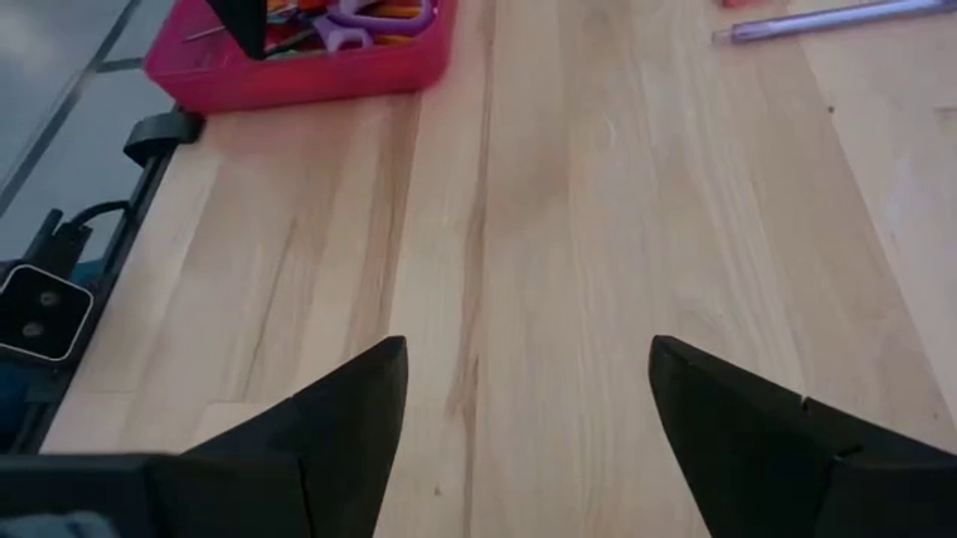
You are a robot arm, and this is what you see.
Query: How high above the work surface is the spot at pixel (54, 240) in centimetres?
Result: 3.6
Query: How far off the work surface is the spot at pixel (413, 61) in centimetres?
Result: 2.2
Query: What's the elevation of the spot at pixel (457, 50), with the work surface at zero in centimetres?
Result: 0.0
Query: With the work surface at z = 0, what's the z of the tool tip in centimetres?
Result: 11.4
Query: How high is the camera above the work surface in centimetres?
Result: 21.9
